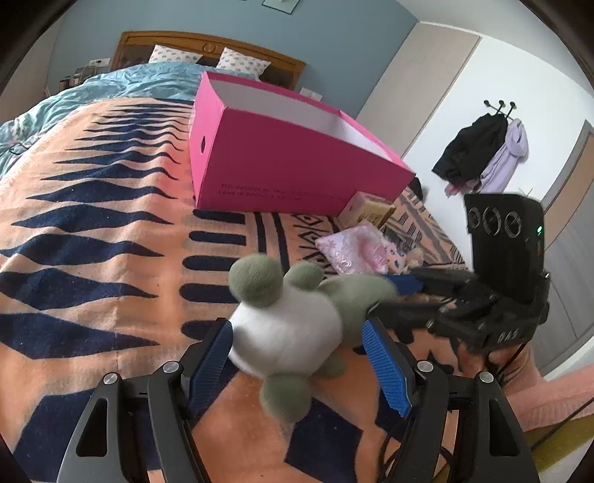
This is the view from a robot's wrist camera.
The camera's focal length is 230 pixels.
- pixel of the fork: not in view
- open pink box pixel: [282, 156]
